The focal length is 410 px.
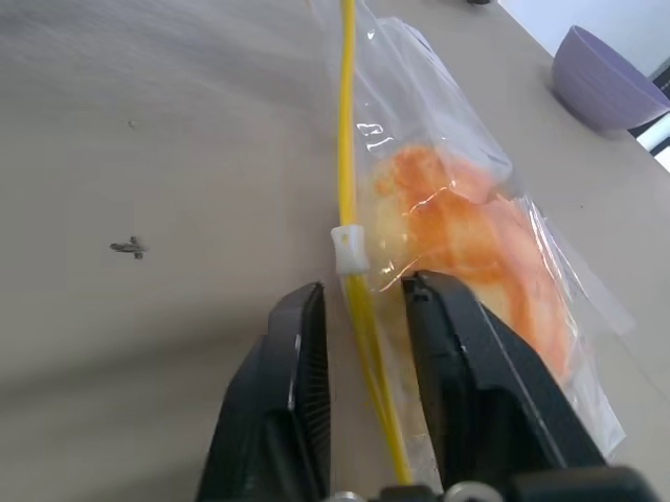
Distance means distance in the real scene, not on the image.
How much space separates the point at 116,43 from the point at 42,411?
133 mm

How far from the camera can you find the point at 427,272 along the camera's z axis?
92mm

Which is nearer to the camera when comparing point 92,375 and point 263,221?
point 92,375

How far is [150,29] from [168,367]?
141 mm

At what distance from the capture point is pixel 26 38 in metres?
0.132

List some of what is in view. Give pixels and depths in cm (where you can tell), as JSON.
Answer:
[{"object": "yellow seal strip", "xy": [348, 158]}, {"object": "orange snack", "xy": [461, 225], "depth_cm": 11.3}]

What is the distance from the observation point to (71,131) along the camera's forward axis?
0.400ft

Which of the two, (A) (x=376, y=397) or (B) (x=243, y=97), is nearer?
(A) (x=376, y=397)

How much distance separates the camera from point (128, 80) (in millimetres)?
145

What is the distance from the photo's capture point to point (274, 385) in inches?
2.56

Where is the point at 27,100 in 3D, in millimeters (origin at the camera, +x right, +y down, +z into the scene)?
(-89, -45, 120)

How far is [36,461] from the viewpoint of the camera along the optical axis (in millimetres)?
78

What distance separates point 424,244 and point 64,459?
0.092 meters

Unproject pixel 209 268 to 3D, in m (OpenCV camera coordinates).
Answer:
(-0.035, 0.005, 0.119)

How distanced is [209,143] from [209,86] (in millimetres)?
33

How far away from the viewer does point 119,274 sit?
4.17 inches

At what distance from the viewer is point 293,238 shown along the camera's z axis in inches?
5.54

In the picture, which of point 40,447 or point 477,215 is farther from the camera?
point 477,215
